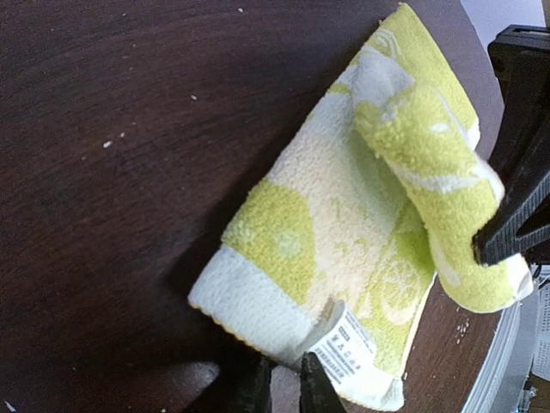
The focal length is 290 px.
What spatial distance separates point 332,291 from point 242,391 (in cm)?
5.0

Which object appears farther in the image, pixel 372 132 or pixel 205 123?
pixel 205 123

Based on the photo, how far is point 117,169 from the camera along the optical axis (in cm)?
7.6

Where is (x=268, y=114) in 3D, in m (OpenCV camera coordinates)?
(-0.005, -0.039, 0.109)

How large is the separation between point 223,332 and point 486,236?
9.0cm

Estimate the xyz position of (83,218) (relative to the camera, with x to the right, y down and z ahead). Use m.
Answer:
(-0.057, 0.001, 0.069)

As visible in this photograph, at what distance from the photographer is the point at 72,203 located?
0.068 metres

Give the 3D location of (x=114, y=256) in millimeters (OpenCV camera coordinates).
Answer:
(-49, 12, 74)

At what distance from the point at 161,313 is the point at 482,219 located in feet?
0.332

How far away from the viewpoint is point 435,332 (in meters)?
0.174

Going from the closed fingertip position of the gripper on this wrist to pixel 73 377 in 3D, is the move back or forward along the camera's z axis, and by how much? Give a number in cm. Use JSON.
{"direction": "back", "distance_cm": 3.2}

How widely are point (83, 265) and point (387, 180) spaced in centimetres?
12.1

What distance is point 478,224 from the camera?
73mm

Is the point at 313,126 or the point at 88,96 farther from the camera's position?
the point at 313,126

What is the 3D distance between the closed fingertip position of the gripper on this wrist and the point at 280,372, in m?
0.012

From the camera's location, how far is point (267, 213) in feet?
0.299

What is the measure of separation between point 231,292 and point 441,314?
0.170 m

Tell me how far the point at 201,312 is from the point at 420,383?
0.546 feet

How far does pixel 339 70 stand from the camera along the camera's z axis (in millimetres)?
136

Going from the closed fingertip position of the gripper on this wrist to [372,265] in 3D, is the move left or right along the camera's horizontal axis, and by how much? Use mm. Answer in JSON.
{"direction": "right", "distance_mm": 37}

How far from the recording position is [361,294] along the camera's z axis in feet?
0.370

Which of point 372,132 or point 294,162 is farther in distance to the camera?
point 294,162

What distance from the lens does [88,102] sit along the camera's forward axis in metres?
0.071

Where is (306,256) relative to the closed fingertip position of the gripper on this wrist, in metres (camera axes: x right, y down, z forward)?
(0.007, -0.039, 0.003)

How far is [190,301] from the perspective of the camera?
0.081m

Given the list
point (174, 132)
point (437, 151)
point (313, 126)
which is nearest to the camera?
point (437, 151)

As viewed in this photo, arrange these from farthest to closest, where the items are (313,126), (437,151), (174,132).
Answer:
(313,126), (174,132), (437,151)
